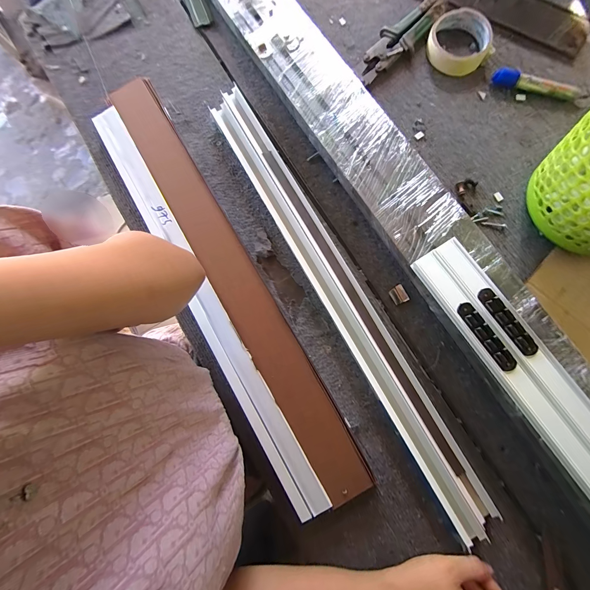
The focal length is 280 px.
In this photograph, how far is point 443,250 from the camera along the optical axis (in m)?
0.33

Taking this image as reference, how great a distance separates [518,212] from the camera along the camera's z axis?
0.40 metres

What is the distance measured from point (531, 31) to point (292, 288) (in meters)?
0.54

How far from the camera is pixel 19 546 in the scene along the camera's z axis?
0.458 ft

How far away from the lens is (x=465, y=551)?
0.33m

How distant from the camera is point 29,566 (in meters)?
0.14

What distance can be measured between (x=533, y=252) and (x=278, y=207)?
357 mm

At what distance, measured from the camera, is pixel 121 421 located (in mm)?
207

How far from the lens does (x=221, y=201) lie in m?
0.43

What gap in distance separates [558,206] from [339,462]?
0.40 metres

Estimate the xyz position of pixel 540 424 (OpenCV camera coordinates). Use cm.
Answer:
(25.5, 13.5, 29.5)

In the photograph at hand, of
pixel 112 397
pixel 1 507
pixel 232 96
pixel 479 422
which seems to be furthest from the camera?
pixel 232 96

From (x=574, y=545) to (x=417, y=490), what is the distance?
175mm

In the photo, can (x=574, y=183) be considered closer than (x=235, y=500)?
No

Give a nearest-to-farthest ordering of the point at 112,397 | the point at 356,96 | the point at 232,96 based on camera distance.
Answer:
1. the point at 112,397
2. the point at 356,96
3. the point at 232,96

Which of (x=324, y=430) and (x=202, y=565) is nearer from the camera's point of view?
(x=202, y=565)

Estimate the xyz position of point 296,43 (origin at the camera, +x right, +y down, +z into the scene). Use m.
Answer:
(0.003, -0.376, 0.425)

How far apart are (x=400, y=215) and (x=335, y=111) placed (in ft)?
0.57

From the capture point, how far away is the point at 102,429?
0.20 metres

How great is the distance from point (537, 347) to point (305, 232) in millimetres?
298

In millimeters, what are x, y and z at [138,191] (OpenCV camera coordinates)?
(-233, -155, 424)

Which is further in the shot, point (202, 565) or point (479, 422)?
point (479, 422)

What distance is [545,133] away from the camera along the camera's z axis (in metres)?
0.41
